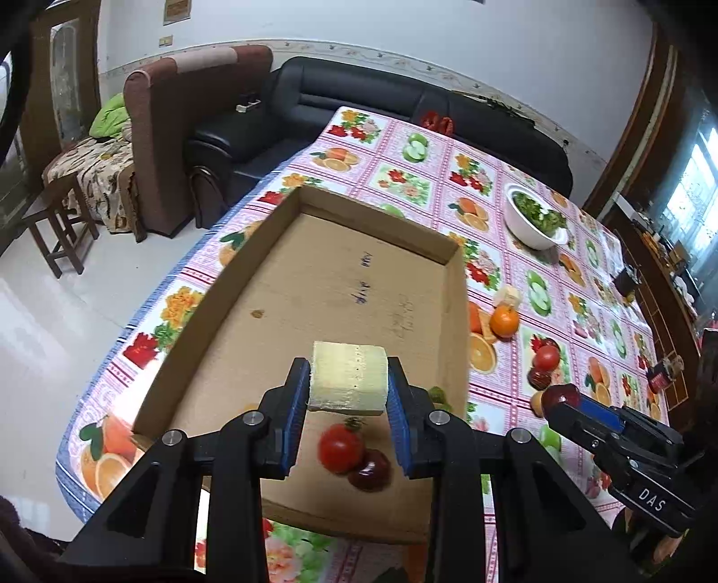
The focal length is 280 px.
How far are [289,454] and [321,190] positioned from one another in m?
0.287

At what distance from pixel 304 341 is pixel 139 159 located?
1.310 m

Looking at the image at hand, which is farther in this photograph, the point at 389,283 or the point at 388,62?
the point at 388,62

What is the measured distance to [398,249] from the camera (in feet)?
1.062

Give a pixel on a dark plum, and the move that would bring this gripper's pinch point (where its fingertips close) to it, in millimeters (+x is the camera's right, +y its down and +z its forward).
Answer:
(370, 469), offset (17, 78, 22)

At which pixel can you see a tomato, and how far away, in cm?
(341, 449), 15.1 cm

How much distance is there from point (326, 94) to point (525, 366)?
154.2cm

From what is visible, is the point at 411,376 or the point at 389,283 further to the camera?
the point at 389,283

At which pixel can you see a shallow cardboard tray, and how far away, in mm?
[459,314], 250 mm

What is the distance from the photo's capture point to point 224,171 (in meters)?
1.081

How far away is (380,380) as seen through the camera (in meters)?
0.106

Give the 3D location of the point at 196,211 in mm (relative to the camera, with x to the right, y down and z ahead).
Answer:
(-796, -448, 1288)

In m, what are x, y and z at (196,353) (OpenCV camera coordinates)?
(-0.115, 0.046, 0.189)

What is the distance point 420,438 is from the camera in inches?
2.81

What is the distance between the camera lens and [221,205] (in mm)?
1219

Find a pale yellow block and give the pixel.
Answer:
(348, 386)

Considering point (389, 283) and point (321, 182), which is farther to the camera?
point (321, 182)

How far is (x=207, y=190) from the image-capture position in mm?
1179

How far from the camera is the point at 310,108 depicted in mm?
1249

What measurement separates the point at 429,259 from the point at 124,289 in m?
1.384

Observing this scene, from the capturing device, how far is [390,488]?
0.164 metres
